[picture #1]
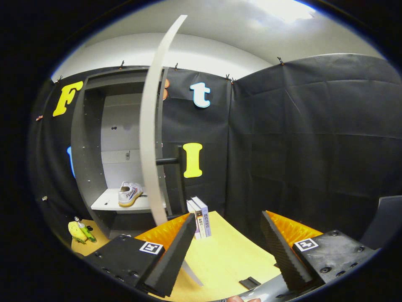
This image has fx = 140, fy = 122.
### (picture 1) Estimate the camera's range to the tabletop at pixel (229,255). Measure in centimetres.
43.1 centimeters, roughly.

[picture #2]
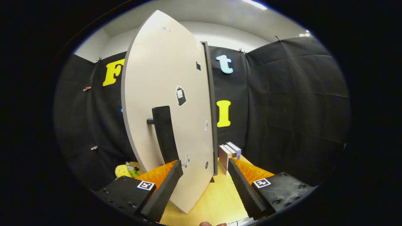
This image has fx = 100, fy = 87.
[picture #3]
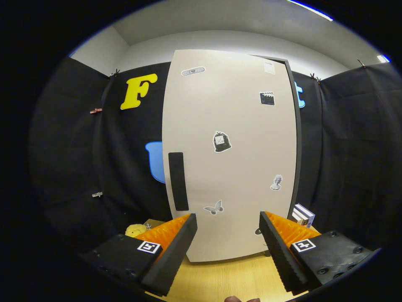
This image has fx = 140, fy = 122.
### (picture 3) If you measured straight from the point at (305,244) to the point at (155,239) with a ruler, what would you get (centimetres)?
That's roughly 10.6 centimeters.

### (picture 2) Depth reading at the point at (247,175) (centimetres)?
The depth is 8.3 centimeters.

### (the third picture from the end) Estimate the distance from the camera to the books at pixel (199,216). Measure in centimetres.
Approximately 60.7 centimeters.

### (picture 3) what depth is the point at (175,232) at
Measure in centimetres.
It's about 9.9 centimeters away.

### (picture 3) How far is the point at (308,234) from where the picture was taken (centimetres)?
About 5.8 centimeters.

